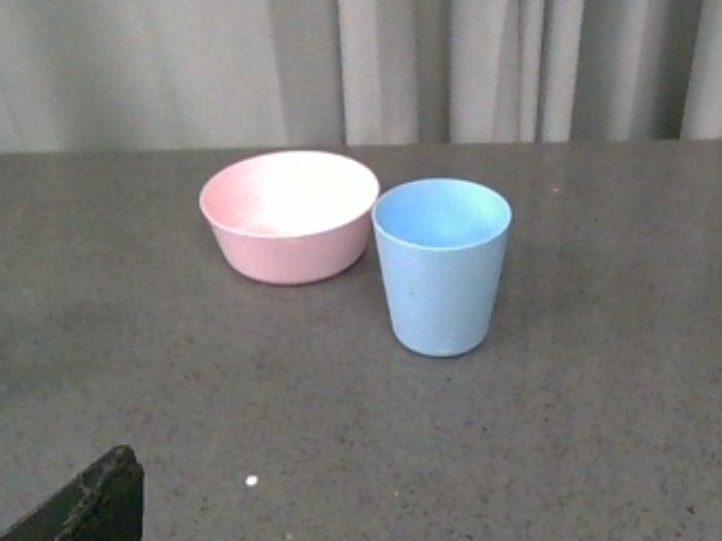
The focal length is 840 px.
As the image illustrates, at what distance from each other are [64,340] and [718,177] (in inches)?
19.88

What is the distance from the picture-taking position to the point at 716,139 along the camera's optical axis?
72.2cm

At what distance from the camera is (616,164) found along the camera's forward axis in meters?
0.686

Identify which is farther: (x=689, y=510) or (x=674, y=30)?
(x=674, y=30)

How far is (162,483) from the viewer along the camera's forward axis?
0.412m

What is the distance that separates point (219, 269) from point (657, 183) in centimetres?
35.1

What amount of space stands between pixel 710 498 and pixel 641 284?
18.3 centimetres

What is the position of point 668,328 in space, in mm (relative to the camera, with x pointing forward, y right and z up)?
(498, 187, -35)

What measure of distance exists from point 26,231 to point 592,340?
413 mm

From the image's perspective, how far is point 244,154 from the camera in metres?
0.731

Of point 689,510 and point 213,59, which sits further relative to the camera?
point 213,59

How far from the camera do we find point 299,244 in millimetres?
527

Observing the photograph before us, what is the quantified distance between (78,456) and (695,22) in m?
0.594

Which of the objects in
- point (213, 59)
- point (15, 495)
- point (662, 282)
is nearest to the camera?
point (15, 495)

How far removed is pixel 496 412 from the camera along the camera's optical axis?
0.443m

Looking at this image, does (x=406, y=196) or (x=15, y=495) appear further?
(x=406, y=196)

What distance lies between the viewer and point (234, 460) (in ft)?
1.387

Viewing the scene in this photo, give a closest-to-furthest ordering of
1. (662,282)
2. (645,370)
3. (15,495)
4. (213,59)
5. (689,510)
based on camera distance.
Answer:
1. (689,510)
2. (15,495)
3. (645,370)
4. (662,282)
5. (213,59)

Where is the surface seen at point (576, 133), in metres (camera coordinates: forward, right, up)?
(0.738, 0.193, 0.123)

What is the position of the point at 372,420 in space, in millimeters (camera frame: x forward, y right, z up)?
(443, 7, -80)

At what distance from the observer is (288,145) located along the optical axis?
739 mm

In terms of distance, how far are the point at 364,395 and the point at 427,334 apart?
5.0 centimetres

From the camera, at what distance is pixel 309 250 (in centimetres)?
53.2
